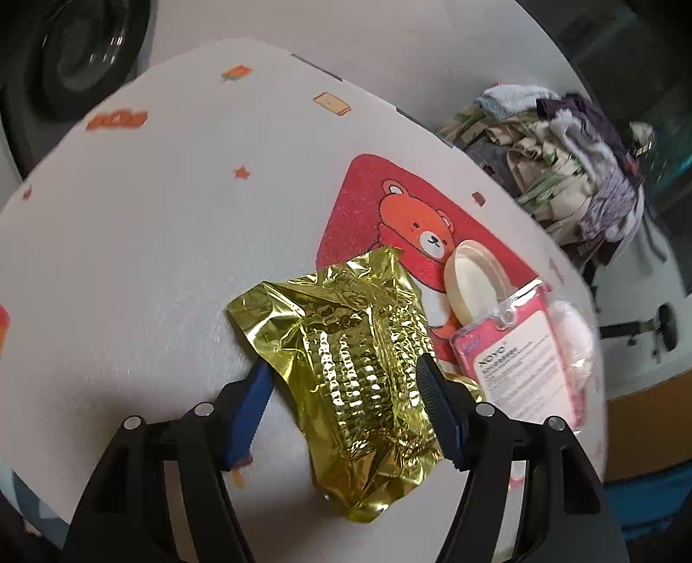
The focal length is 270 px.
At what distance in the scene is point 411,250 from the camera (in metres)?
0.20

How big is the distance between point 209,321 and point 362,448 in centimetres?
9.6

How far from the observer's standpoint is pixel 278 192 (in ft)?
0.55

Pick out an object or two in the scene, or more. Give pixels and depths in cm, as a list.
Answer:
- round cream lid (476, 290): 20.7 cm
- white patterned table (152, 260): 11.4 cm
- crumpled gold foil wrapper (368, 368): 12.0 cm

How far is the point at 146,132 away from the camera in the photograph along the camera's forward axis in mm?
134

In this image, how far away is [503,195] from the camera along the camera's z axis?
0.38 m

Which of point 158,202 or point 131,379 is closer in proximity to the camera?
point 131,379

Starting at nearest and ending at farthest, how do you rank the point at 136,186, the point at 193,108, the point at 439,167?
1. the point at 136,186
2. the point at 193,108
3. the point at 439,167

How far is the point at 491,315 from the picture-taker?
0.582 ft

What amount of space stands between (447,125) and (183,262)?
3.469 ft

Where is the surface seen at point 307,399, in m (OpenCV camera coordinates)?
(-0.017, 0.052, 0.117)

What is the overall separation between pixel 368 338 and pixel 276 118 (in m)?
0.20

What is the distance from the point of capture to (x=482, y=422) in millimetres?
68

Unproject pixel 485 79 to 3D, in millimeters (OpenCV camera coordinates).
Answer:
(533, -784, 662)

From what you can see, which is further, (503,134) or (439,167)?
(503,134)

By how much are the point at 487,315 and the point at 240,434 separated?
17.8 cm

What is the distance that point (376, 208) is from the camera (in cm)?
20.4

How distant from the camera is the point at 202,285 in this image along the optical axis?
0.406ft
